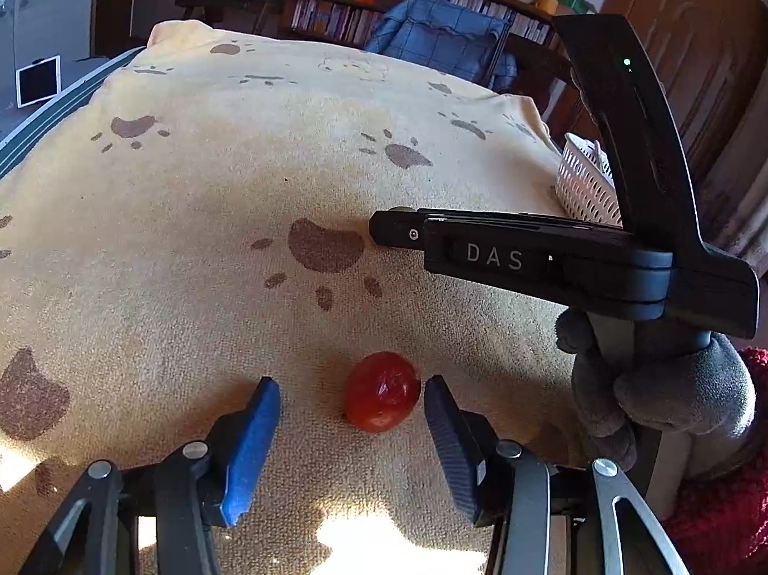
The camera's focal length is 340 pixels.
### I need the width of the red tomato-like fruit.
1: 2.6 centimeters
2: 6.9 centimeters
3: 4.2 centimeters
1

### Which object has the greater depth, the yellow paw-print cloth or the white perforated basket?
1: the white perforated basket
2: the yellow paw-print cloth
1

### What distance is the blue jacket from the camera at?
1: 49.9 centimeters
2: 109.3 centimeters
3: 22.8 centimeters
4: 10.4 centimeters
2

